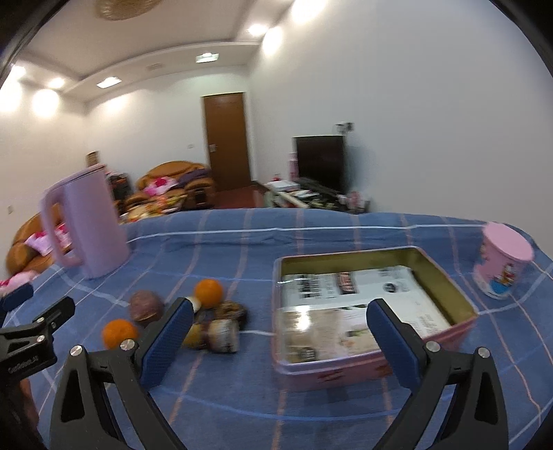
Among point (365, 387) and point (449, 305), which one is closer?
point (365, 387)

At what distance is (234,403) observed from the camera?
138 mm

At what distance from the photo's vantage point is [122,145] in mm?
3045

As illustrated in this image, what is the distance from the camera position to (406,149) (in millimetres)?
1009

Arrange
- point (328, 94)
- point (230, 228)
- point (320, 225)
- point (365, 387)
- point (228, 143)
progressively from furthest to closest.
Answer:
1. point (228, 143)
2. point (328, 94)
3. point (230, 228)
4. point (320, 225)
5. point (365, 387)

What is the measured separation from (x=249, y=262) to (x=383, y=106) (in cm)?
135.0

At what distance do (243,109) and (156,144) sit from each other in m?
1.888

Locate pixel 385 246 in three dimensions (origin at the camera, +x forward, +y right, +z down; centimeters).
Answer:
(29.8, 16.4, 1.2)

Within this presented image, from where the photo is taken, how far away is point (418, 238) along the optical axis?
0.290 meters

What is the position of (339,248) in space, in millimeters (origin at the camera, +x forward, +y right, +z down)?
(314, 92, 15)

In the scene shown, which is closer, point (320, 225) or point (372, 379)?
point (372, 379)

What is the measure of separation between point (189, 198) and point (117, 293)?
119.27 inches

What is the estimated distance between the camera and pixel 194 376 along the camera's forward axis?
160mm

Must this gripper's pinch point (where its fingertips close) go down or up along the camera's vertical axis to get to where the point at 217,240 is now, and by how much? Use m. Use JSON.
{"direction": "up", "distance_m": 0.033}

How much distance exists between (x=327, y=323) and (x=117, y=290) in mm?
332

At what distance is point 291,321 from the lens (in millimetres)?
226

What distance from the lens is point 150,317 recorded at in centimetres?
20.0

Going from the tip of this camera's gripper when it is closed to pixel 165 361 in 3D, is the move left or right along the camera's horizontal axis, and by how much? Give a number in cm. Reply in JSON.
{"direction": "left", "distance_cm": 4.9}

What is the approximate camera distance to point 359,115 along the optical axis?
4.206 feet

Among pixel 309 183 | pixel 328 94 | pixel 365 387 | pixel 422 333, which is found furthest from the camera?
pixel 309 183

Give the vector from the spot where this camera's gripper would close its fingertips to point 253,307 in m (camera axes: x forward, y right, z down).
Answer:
(0.121, -0.033, 0.048)

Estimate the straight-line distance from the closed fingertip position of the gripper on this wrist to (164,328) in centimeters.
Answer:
7.4

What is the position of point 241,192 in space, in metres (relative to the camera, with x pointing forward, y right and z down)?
(3.987, -0.733, -0.877)

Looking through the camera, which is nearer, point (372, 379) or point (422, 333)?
point (372, 379)

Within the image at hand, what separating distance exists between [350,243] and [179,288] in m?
0.268

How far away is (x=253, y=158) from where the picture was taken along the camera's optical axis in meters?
4.100

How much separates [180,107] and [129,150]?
1311mm
